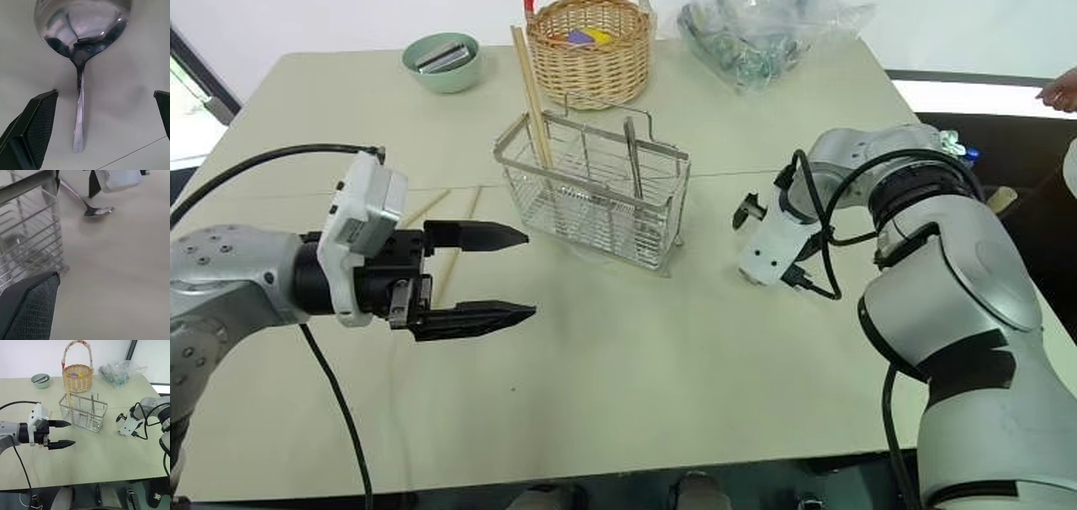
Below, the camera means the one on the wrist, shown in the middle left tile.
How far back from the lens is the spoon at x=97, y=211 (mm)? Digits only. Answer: 382
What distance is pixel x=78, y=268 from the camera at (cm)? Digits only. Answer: 32.0
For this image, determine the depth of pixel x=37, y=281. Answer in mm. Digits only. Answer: 88
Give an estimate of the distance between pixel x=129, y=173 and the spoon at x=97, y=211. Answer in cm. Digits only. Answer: 8.7
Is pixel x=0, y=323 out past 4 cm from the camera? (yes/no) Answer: yes
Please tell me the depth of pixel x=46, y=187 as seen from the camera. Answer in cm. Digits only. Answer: 22.6
